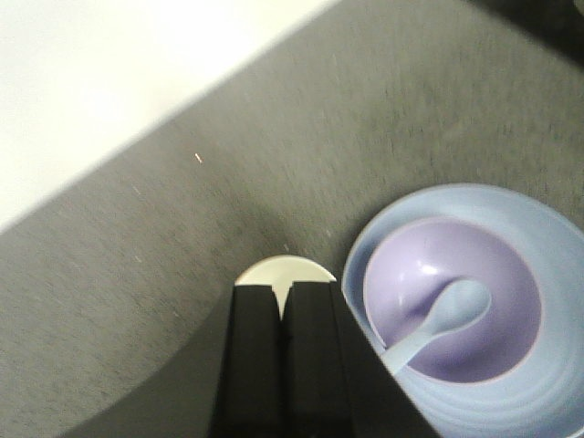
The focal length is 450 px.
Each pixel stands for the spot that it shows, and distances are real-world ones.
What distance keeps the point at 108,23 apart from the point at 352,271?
1.193ft

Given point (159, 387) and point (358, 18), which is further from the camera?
point (358, 18)

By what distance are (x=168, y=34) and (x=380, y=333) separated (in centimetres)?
40.8

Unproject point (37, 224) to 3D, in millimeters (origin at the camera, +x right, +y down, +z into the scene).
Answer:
(-306, 28, 573)

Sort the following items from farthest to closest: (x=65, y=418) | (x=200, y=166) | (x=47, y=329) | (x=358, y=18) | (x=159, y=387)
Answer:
1. (x=358, y=18)
2. (x=200, y=166)
3. (x=47, y=329)
4. (x=65, y=418)
5. (x=159, y=387)

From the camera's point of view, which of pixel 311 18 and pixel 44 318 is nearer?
pixel 44 318

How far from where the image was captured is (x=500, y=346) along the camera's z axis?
357mm

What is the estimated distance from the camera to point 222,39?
1.937 ft

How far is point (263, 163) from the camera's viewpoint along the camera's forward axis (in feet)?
1.797

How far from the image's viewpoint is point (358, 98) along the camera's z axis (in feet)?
1.869

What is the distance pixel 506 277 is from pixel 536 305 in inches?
1.38

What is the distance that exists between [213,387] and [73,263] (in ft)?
1.697

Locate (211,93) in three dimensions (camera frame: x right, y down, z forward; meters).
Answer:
(-0.097, -0.150, 0.624)

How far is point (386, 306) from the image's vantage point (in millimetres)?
412

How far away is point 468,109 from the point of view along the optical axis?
1.727ft

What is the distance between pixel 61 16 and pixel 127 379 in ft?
1.203

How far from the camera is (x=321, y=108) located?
57.3 centimetres

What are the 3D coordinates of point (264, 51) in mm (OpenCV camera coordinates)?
(-24, -215, 643)

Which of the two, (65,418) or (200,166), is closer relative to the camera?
(65,418)

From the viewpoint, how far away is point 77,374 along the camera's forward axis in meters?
0.466

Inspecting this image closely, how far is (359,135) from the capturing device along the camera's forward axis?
0.539 m

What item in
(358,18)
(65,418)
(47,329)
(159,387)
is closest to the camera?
(159,387)

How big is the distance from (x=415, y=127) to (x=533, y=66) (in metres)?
0.160
